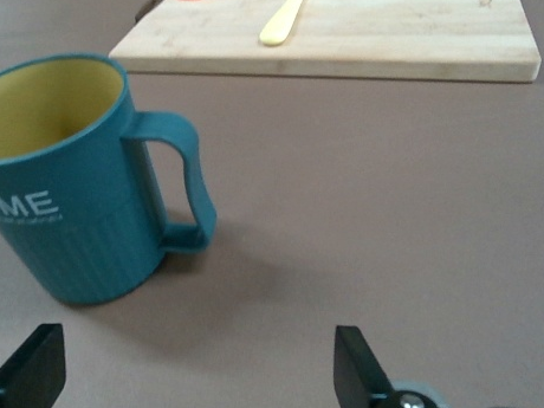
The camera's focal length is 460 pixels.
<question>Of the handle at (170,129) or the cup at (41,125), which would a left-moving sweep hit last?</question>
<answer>the cup</answer>
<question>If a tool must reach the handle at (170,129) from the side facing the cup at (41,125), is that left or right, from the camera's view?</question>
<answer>left</answer>
